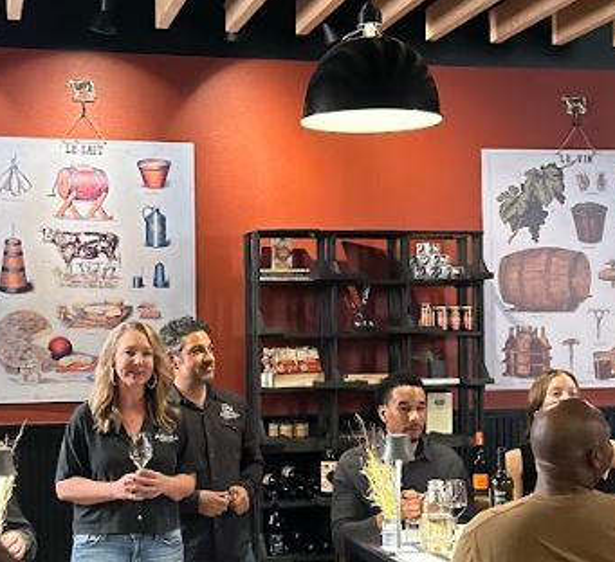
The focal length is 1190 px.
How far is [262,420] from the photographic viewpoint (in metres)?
6.71

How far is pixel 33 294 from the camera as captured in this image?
656 cm

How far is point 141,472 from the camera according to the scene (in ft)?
13.6

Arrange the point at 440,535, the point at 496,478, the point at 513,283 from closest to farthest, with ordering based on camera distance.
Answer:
the point at 440,535 → the point at 496,478 → the point at 513,283

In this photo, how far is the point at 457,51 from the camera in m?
7.35

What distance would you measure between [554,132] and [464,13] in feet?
4.89

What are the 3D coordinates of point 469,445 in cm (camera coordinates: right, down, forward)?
(92, 94, 676)

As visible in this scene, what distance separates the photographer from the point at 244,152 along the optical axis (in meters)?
6.97

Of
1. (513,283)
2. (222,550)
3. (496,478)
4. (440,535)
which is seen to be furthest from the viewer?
(513,283)

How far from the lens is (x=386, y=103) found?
4.46 m

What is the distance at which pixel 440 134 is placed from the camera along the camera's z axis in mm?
7295

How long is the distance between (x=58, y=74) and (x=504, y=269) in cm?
290

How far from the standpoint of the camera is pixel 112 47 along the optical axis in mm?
6763

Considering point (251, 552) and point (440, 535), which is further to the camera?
point (251, 552)

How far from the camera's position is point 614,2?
6196 mm

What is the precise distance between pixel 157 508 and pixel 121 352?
22.8 inches

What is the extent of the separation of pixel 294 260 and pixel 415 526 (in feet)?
8.66

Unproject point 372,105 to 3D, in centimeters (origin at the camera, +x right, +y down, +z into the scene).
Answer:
(24, -66, 446)

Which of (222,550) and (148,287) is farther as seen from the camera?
(148,287)

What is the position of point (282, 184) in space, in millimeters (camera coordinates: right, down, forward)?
(-150, -570, 7032)

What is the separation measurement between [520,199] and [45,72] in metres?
2.97

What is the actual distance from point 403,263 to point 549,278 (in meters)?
1.13

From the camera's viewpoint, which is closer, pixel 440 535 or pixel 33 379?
pixel 440 535
